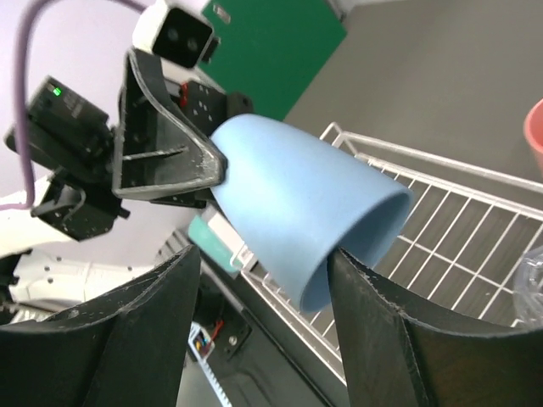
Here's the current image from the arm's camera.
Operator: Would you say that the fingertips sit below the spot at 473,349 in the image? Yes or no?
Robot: No
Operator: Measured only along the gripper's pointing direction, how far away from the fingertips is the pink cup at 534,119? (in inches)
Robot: 7.6 in
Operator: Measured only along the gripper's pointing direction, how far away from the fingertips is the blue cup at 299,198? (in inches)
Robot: 0.6 in
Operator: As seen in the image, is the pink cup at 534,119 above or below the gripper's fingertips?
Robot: Above
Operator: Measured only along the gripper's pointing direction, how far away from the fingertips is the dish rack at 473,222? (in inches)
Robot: 6.9 in
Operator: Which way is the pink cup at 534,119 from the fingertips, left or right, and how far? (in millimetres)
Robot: Right by 264 mm
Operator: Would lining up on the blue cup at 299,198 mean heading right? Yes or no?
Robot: Yes
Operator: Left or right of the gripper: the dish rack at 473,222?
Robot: Right
